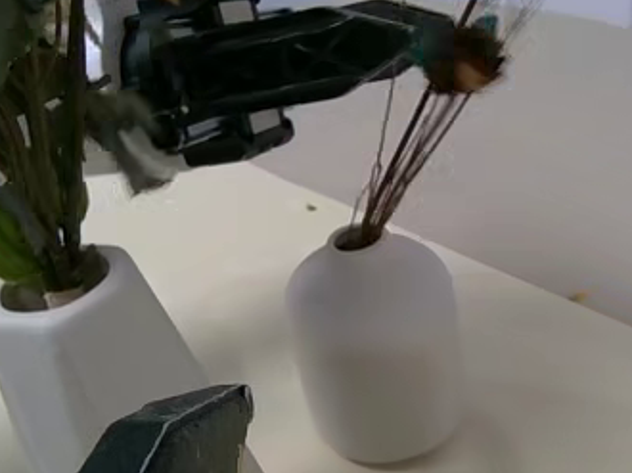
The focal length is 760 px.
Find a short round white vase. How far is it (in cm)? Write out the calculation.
Location: (374, 307)
Opposite edges: (296, 357), (457, 332)
Size in the image = √((457 - 296)² + (357 - 332)²) = 163 px
Physical size ≈ 6.6 cm
Distance = focal length · physical size / size in the image = 760 · 6.6 / 163 = 30.8 cm
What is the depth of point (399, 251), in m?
0.293
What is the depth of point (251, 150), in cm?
26.1
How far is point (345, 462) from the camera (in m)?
0.337
